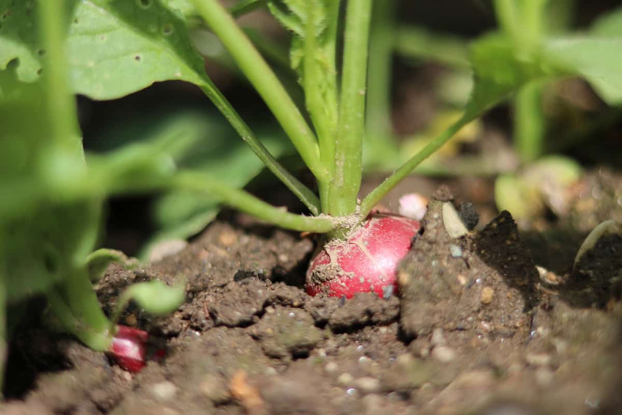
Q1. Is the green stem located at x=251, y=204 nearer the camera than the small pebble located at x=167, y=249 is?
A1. Yes

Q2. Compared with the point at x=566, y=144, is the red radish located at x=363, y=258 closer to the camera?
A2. Yes

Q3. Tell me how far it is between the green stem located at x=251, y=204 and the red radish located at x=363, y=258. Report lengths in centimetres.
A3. Best guess: 3.7cm.

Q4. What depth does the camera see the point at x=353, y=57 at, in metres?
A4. 0.215m or so.

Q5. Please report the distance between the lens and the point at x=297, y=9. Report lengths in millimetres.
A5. The depth is 216mm.

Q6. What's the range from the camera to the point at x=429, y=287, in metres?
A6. It's roughly 0.213m from the lens.

